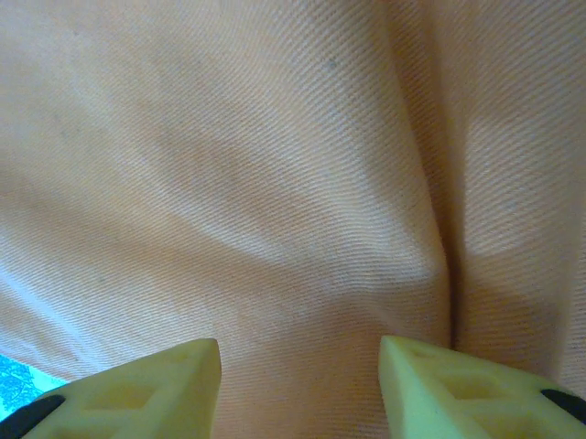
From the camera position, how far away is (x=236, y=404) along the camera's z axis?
133 millimetres

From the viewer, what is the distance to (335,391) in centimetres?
10.7

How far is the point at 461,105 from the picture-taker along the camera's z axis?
7.8 cm

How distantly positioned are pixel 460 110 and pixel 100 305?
0.492 feet

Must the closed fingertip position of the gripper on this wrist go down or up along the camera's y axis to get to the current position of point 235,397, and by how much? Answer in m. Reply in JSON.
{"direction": "down", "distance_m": 0.031}

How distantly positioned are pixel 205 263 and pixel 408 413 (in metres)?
0.082

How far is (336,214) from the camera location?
9.6 cm

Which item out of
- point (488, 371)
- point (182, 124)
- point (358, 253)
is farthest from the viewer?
point (182, 124)

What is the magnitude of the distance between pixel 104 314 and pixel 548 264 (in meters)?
0.155

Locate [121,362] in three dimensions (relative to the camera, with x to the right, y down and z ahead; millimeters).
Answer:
(-74, 61, 151)

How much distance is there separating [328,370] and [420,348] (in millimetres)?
37

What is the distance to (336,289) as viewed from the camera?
0.343 feet

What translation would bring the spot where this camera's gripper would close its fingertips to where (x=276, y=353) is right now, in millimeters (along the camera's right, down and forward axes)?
(-8, 8, 23)

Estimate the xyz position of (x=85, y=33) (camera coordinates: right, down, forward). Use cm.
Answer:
(-7.5, -6.6, 12.6)

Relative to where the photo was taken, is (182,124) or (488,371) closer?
(488,371)

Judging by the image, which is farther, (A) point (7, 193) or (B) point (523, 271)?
(A) point (7, 193)

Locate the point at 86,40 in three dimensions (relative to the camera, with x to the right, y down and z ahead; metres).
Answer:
(-0.075, -0.064, 0.127)

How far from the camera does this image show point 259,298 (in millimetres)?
117

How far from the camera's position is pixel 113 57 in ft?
0.408

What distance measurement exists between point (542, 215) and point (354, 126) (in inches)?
1.70

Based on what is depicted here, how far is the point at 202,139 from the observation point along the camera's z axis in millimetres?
119

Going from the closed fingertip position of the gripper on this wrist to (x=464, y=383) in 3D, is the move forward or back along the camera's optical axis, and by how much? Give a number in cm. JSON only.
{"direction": "back", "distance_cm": 2.2}

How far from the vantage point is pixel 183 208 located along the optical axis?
127 millimetres

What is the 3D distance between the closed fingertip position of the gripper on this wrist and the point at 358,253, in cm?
3.1

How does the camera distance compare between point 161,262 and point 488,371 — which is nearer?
point 488,371

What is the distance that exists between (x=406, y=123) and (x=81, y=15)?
0.395ft

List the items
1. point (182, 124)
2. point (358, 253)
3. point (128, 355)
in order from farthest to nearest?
1. point (128, 355)
2. point (182, 124)
3. point (358, 253)
